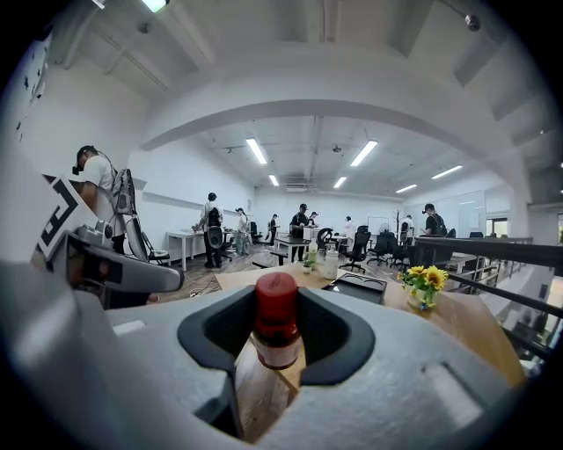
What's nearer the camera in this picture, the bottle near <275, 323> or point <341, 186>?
The bottle near <275, 323>
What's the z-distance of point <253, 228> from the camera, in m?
Approximately 5.86 meters
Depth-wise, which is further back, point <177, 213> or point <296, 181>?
Point <296, 181>
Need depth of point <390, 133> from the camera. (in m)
Approximately 2.41 meters
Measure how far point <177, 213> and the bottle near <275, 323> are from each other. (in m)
Approximately 3.49 meters
